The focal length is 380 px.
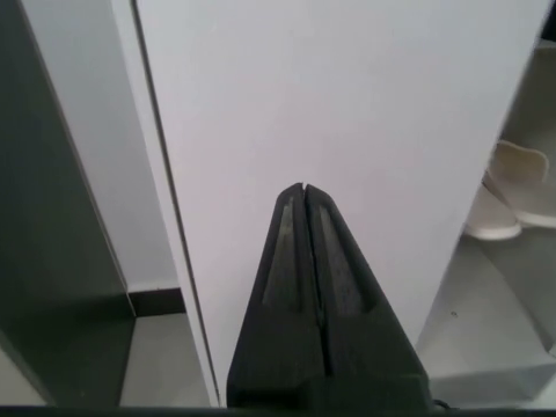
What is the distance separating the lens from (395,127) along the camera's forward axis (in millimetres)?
268

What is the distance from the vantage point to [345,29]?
0.224 m

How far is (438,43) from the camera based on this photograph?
23.6 cm

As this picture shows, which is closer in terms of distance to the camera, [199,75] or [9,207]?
[199,75]

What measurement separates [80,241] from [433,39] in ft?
1.641

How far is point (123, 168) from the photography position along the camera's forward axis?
558 mm

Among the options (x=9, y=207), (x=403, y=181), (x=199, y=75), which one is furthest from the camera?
(x=9, y=207)

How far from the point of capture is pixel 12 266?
1.211 ft

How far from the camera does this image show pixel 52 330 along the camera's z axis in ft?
1.422

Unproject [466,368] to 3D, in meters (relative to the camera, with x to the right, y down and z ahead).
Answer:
(0.259, 0.221, 0.512)

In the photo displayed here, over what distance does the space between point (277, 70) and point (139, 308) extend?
0.635 metres

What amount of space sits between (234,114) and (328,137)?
0.068 metres

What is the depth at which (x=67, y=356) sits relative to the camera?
46.1 cm

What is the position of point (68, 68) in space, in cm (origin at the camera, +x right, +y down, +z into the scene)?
(-26.3, -17.5, 46.6)

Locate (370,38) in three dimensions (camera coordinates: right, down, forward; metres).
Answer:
(0.056, -0.103, 0.229)

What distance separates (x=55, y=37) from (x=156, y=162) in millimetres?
308

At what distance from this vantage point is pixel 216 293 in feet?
1.154

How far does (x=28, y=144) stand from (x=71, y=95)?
104mm

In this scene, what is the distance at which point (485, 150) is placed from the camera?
28.6 centimetres

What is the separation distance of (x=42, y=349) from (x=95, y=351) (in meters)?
0.145

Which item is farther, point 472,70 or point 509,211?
point 509,211

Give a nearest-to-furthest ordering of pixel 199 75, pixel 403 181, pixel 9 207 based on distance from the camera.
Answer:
pixel 199 75, pixel 403 181, pixel 9 207

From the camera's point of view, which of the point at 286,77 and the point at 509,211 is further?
the point at 509,211
